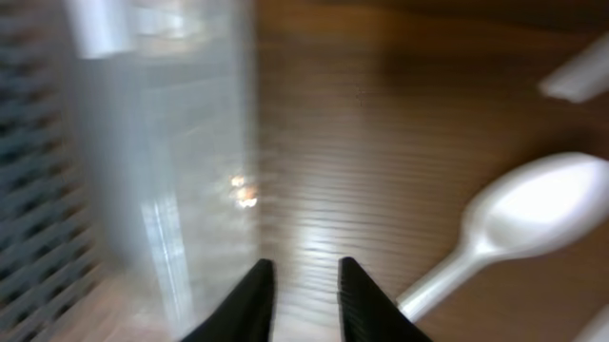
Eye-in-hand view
Which way should the wrist camera pan, right or left, to push the white handle out of the image soonest?
=> left
Measuring x from the photo's centre, increasing to the right, is the white handle's horizontal error positive or negative?
=> positive
